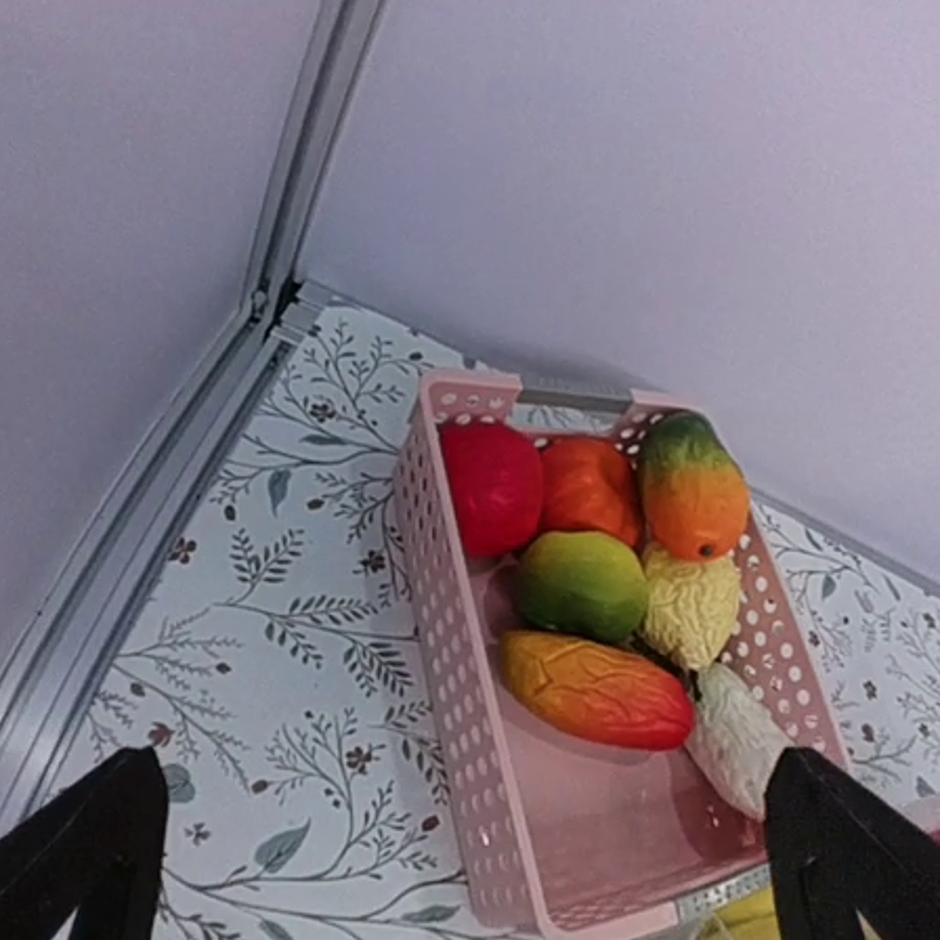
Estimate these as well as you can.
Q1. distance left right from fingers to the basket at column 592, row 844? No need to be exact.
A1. 68 mm right

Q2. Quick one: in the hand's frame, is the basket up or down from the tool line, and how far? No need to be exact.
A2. 252 mm down

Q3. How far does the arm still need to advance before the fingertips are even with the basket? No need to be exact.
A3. 146 mm

